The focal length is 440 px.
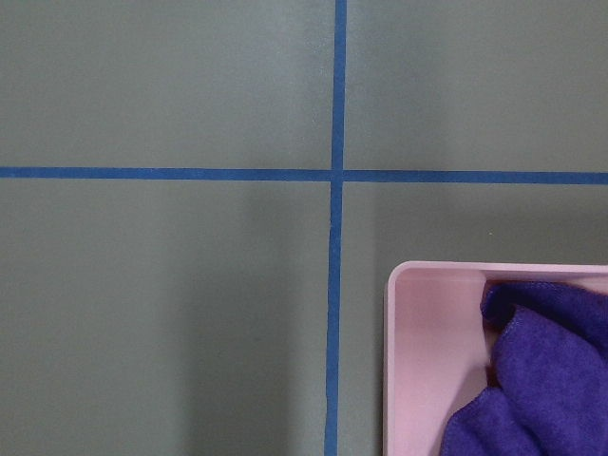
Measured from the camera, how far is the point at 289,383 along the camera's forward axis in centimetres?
35.9

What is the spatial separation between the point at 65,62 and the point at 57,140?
7.4 cm

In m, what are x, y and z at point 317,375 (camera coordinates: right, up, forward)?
(0.010, -0.122, 0.358)

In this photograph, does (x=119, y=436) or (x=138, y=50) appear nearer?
(x=119, y=436)

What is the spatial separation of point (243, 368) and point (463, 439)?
0.18 m

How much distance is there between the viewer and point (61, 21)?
40.7 cm

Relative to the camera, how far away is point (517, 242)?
1.176 feet

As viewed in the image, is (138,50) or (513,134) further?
(138,50)

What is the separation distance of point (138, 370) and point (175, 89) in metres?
0.24

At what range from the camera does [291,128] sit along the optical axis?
381 mm

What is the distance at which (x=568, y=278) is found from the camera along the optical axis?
31.3 cm

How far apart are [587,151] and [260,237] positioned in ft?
0.92

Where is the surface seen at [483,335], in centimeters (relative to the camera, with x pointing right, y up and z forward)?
(14.2, -8.7, 35.0)

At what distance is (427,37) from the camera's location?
0.38m

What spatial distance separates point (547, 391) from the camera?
0.31 metres

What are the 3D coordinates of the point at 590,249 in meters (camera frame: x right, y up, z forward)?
(0.231, -0.018, 0.354)

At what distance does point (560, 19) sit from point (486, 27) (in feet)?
0.20

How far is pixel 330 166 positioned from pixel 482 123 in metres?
0.13

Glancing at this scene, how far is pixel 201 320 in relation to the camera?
36.9 cm

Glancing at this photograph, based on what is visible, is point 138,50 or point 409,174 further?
point 138,50

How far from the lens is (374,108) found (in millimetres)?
378
